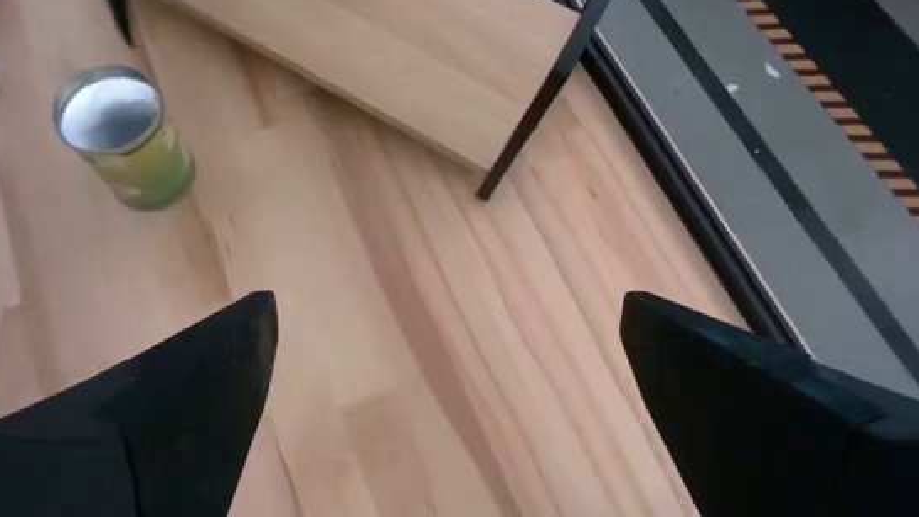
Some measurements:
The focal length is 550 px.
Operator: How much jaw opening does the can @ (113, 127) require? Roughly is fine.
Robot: 0.06 meters.
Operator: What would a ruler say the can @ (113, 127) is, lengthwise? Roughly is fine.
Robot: 0.11 meters.
